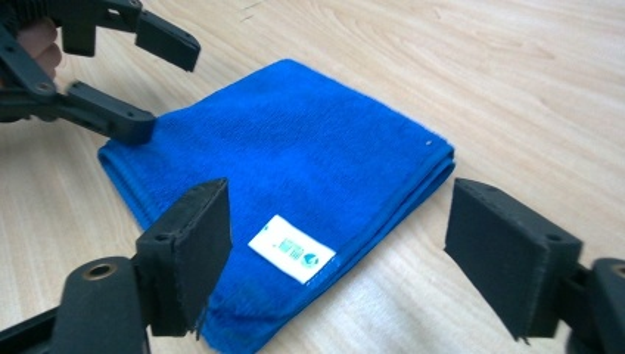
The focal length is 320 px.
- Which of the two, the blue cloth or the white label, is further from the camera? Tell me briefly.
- I think the blue cloth.
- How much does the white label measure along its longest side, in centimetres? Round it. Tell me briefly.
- Around 3cm long.
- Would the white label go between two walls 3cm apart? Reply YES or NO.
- YES
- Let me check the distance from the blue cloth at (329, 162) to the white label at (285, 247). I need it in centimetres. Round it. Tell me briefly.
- Looks like 5cm.
